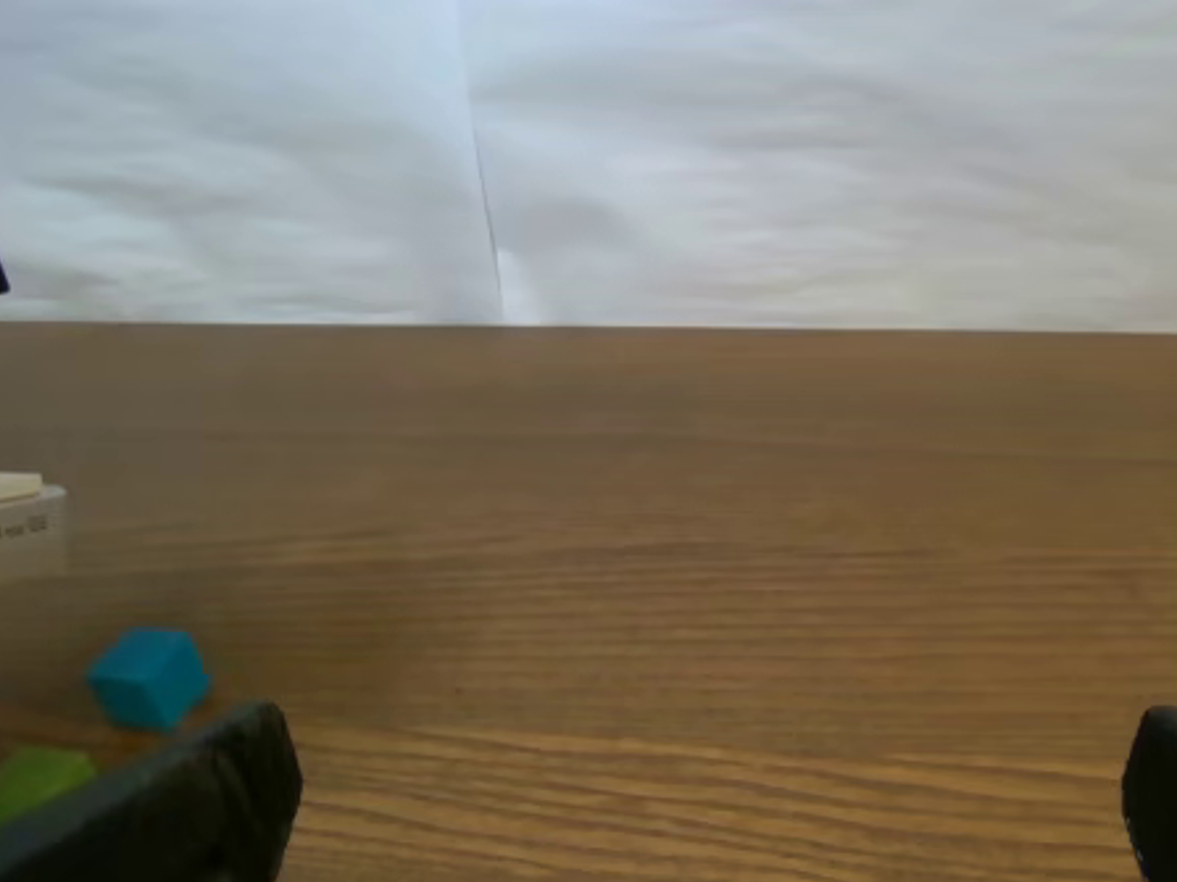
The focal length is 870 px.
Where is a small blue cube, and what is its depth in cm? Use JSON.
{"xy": [148, 683], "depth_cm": 31.9}
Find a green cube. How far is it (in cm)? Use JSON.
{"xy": [38, 775], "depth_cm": 27.8}
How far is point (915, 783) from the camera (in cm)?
29.5
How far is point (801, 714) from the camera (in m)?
0.323
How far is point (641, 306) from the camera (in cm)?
63.3
